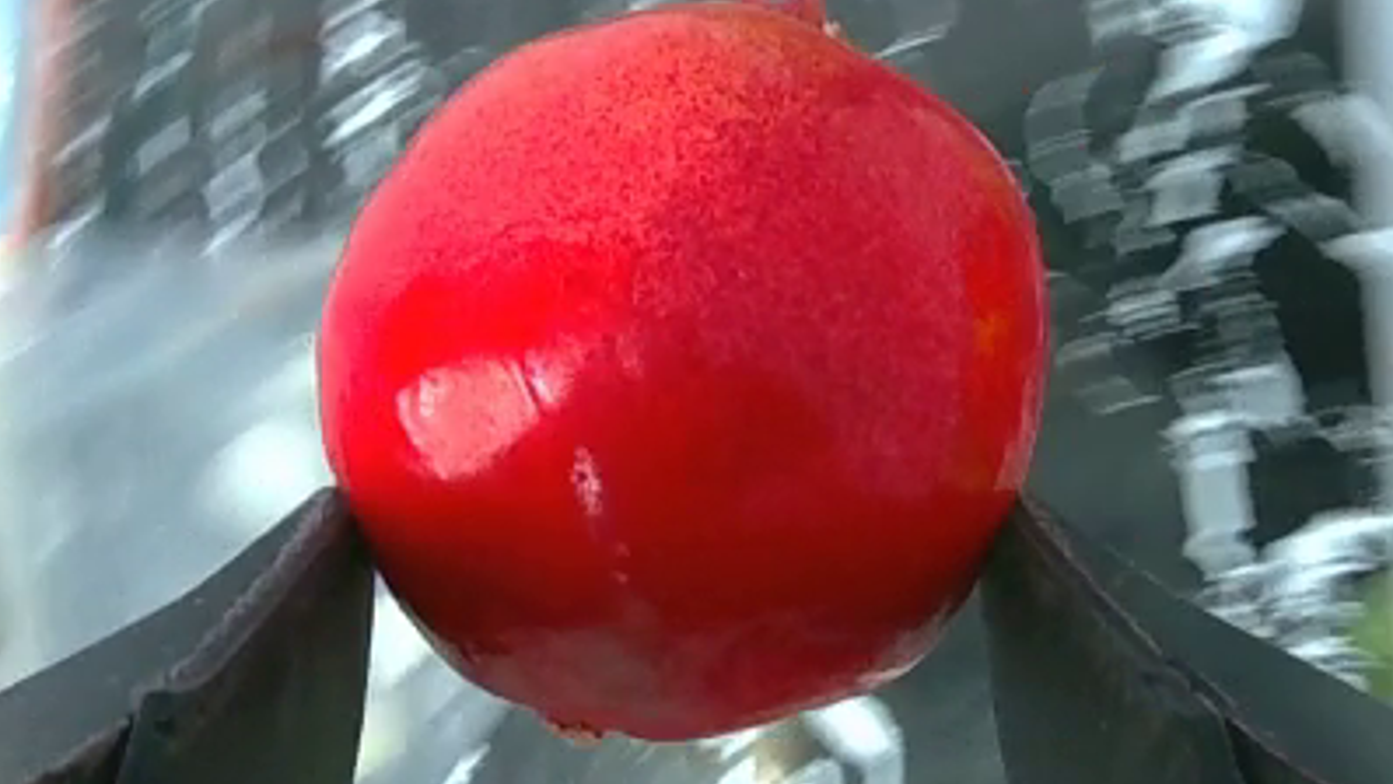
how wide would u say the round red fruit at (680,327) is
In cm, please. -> Approximately 6.8 cm
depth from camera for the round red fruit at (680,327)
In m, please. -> Approximately 0.112 m
